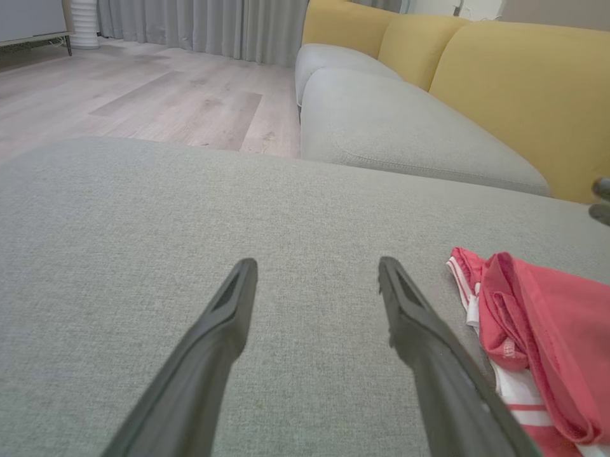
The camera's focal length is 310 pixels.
Q1. Work out which of the yellow backrest located at (x=577, y=108) and the garment located at (x=596, y=355) is closer to the camera.
[A] the yellow backrest [B] the garment
A1. [B]

Q2. Please report the distance between the lens and the point at (x=152, y=77).
[A] 3.305 meters [B] 2.207 meters
A2. [B]

Q3. How far away from the viewer does the point at (x=65, y=383) sit?
[A] 0.098 meters [B] 0.292 meters [C] 0.169 meters
A3. [C]

